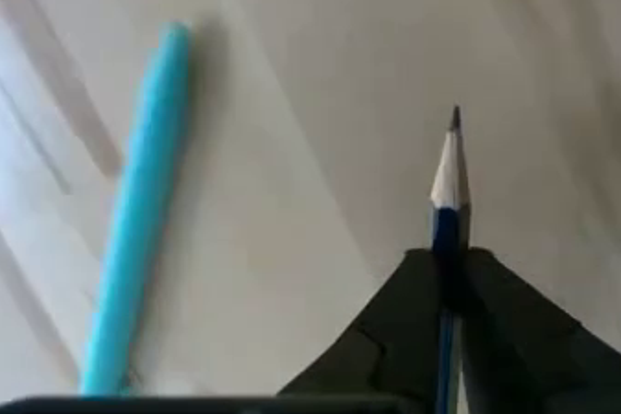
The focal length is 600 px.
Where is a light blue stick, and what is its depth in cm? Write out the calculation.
Pixel: (146, 181)
Opposite edges: (114, 206), (165, 217)
Span in pixels = √((165 − 114)² + (217 − 206)²) = 52 px
True span ≈ 1.1 cm
Depth = focal length × true span ÷ span in pixels = 600 × 1.1 ÷ 52 = 12.7 cm
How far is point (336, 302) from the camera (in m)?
0.136
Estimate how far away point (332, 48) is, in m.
0.120
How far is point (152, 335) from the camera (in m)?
0.150
